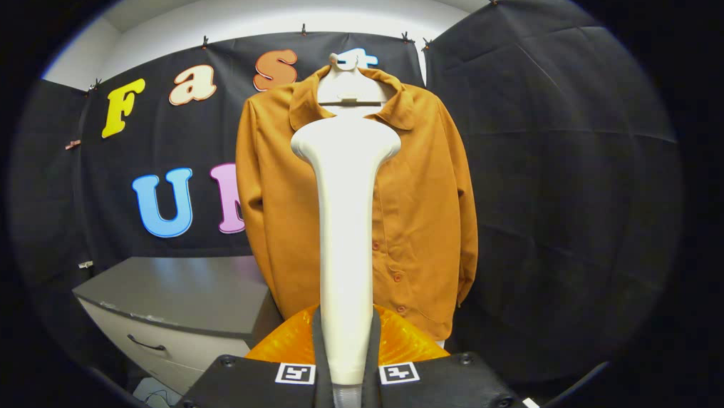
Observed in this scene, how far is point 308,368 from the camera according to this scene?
0.207 feet

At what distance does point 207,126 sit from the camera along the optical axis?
75.4 cm

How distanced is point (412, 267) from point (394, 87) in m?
0.38

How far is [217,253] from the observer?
80.3 centimetres

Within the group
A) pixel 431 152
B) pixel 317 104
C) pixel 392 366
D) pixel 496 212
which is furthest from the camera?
pixel 496 212

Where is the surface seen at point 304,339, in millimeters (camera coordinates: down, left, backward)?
(73, 26, -90)

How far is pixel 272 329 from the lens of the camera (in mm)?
294

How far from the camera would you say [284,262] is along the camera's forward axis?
355 millimetres

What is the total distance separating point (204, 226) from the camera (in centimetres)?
78.0

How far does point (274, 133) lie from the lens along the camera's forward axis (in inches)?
14.16

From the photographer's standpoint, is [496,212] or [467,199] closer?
[467,199]

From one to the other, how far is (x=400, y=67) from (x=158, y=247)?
152.5 cm

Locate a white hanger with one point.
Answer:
(349,85)

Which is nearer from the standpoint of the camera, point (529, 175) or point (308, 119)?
point (308, 119)

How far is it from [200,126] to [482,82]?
117.4 centimetres

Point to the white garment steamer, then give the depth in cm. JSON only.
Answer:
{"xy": [345, 225], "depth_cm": 12.7}

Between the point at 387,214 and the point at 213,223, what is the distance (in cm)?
74.9

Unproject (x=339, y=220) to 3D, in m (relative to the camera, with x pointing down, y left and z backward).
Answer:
(0.010, 0.012, -0.127)

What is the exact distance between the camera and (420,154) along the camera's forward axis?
409 mm
